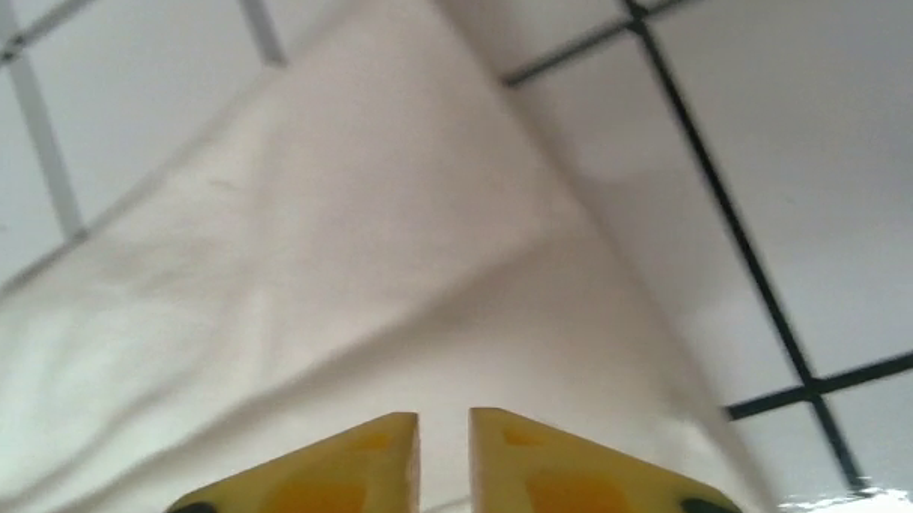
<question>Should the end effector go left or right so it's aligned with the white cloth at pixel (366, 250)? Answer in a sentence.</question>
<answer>Horizontally, the white cloth at pixel (366, 250) is offset from the gripper to the left.</answer>
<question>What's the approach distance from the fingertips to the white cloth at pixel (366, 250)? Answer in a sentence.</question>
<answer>Looking down the gripper's axis, the fingertips are behind the white cloth at pixel (366, 250) by 8.6 cm.</answer>
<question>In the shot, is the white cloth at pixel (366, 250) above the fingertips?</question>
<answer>Yes.</answer>
